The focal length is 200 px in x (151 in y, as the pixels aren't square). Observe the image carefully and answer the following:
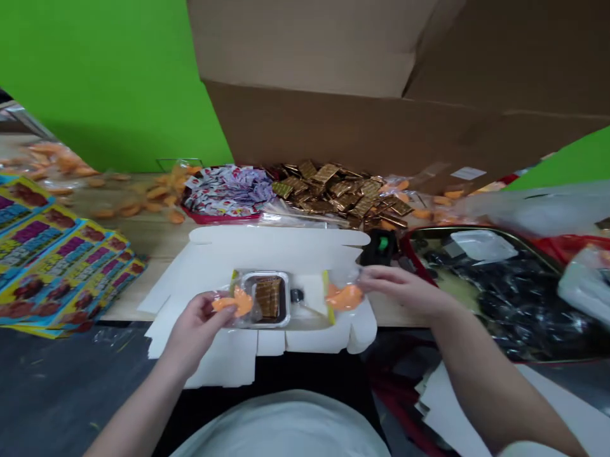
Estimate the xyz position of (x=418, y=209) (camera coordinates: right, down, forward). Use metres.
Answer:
(0.372, -0.082, 0.696)

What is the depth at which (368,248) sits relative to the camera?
0.501 m

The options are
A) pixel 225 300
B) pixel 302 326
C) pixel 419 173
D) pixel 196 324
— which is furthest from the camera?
pixel 419 173

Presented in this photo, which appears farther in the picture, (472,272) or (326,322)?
(472,272)

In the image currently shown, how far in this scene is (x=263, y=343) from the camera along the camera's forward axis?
0.358 metres

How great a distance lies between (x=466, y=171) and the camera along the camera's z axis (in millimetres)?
632

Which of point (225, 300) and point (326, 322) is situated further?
point (326, 322)

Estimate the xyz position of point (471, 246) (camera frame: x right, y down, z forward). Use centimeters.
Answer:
(43.0, 6.3, 55.7)

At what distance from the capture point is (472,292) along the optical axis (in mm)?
502

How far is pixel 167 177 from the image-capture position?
65.7 cm

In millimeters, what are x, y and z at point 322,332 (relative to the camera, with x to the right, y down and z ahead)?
(31, 260, 380)

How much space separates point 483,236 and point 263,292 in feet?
1.917

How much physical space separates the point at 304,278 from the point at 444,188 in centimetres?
62.4

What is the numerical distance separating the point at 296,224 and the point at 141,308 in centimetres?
42.5

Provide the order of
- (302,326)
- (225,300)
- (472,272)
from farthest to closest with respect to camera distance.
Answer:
(472,272)
(302,326)
(225,300)

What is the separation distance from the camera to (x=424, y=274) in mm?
458

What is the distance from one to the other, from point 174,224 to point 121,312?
0.293 meters

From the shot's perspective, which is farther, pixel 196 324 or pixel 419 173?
pixel 419 173

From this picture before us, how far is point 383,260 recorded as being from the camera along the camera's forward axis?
482 mm

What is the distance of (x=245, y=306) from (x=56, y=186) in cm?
86.0

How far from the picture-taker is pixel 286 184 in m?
0.572

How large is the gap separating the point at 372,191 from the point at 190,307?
24.26 inches

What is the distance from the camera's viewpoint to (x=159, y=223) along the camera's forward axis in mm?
540
